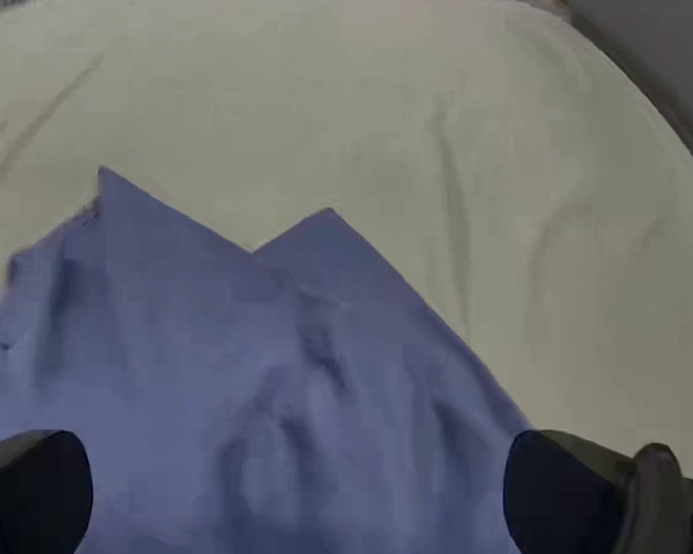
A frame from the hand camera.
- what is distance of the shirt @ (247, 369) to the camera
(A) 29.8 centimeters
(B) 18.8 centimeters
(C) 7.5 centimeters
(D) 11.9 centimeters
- B
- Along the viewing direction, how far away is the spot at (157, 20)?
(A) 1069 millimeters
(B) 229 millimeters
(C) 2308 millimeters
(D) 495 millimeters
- D
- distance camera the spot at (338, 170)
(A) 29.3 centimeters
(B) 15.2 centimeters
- A
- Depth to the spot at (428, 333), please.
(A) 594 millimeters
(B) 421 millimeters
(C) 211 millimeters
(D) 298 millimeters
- C
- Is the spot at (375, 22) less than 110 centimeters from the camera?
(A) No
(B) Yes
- B
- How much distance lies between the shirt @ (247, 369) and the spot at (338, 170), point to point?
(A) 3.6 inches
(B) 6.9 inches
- B
